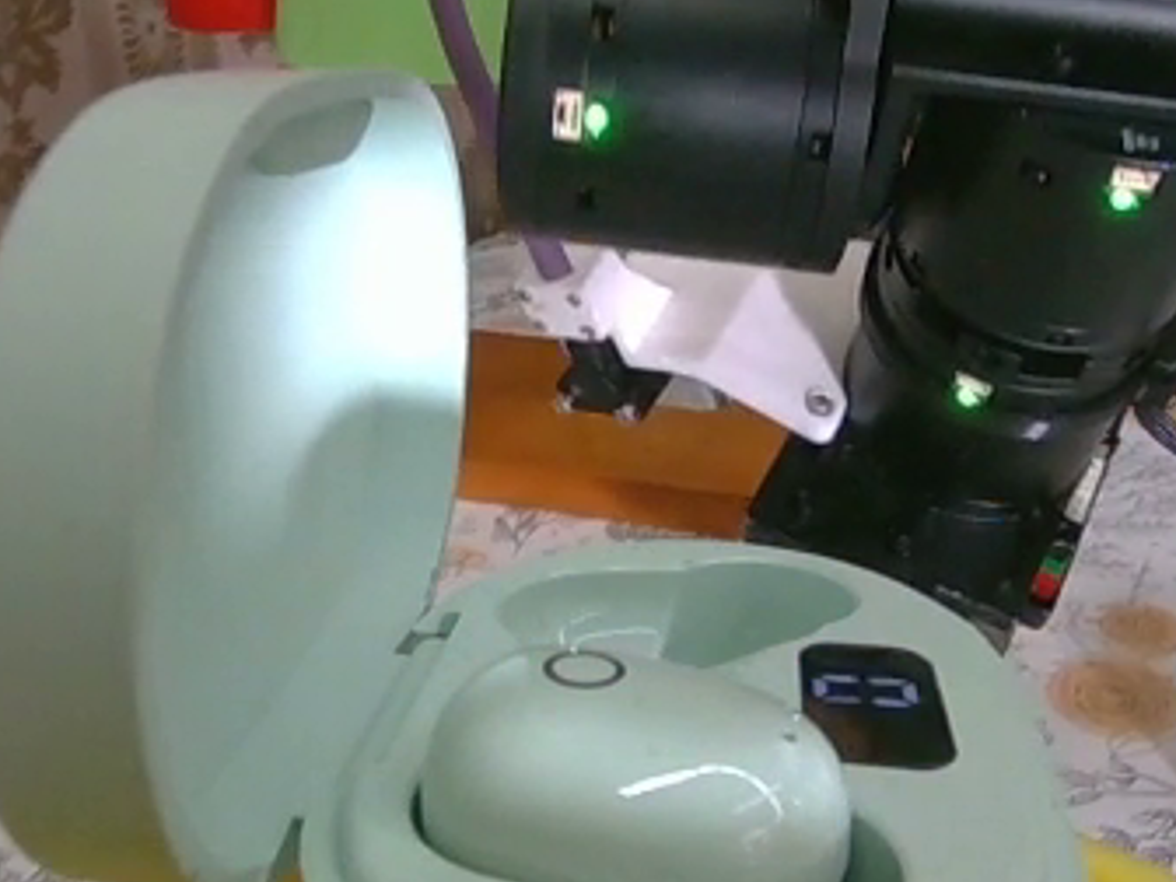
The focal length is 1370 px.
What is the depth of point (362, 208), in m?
0.088
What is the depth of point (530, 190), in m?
0.223
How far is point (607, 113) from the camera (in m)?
0.215
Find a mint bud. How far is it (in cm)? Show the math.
Position in the image: (638, 799)
Edges: (439, 721), (845, 854)
Apparent size = sqrt((845 - 439)^2 + (854 - 721)^2) = 427 px
Real size ≈ 2.0 cm
Distance from the camera = focal length * real size / apparent size = 1370 * 2.0 / 427 = 6.4 cm
